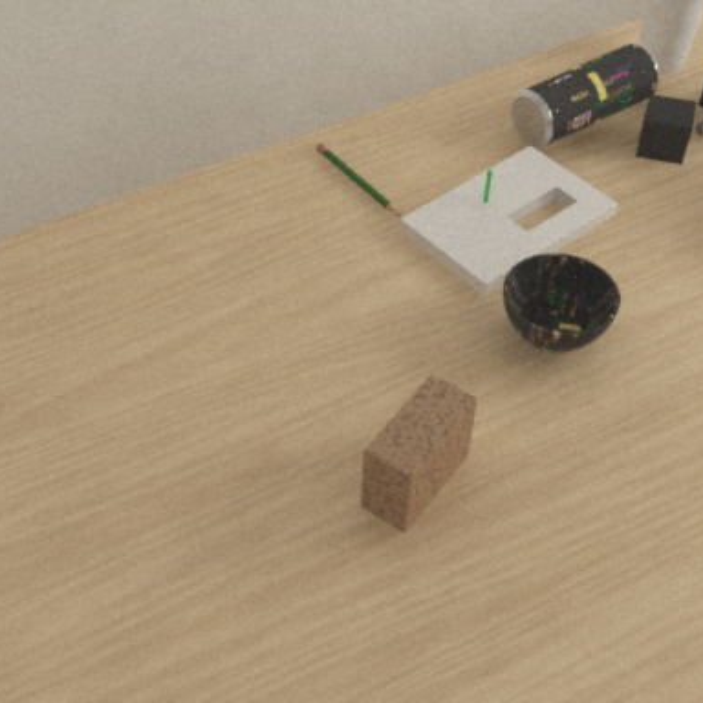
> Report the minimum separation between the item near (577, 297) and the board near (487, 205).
2.8 cm
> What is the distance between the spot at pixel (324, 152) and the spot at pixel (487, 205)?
15.9 cm
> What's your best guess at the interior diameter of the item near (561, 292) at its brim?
8.1 cm
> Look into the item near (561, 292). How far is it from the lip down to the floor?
4.1 cm
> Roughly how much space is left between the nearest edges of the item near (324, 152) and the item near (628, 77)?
15.0 cm
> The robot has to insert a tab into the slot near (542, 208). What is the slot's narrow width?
2.5 cm
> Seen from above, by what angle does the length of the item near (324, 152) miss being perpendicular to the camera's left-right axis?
39°
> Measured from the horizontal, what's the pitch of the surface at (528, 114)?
90°
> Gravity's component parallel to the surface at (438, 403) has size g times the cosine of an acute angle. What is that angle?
90°
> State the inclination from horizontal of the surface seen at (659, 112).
1°
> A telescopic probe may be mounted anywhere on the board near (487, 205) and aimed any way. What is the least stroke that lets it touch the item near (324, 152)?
0.9 cm
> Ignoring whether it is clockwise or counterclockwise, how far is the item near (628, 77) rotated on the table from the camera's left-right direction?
35°
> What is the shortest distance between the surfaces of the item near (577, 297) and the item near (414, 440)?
9.6 cm
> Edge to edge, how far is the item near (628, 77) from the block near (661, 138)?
1.7 cm
